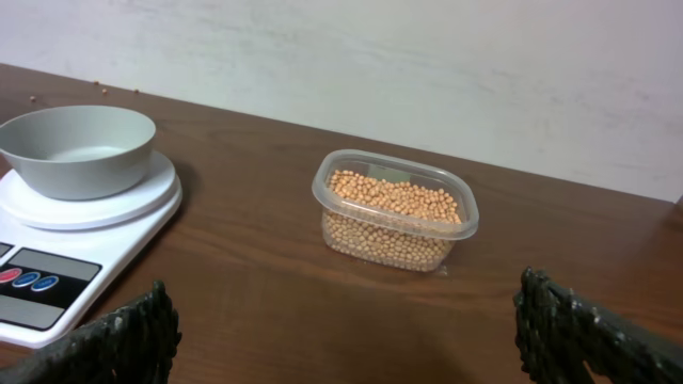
is the container at pixel (387, 238) over 35 centimetres wide
=> No.
Checking: how far is the bowl at pixel (75, 148) from my camera right now? Reply in plain English.
=> Around 34.9 centimetres.
If I drew a straight line from the white scale at pixel (72, 241) to the bowl at pixel (75, 148), how long would it be? Reply in plain English.
=> Roughly 12.2 centimetres.
how far away is the container at pixel (387, 238) from the camera in this shot
Reply in plain English.
=> Looks like 31.6 centimetres.
